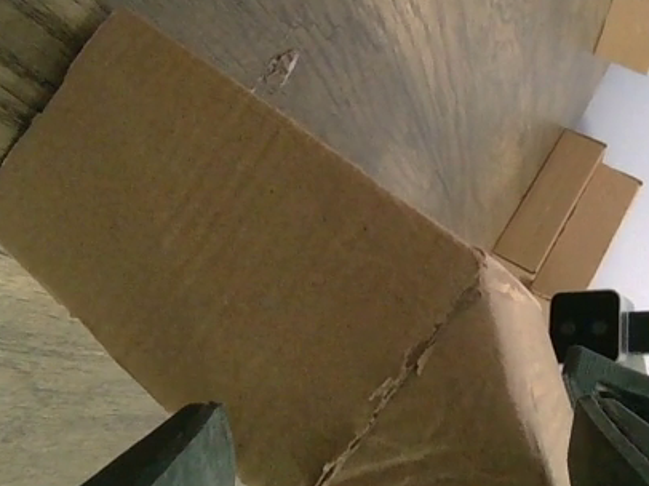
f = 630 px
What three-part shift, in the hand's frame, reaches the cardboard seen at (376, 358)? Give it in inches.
0.2 inches left, 0.5 inches up and 0.1 inches forward to get there.
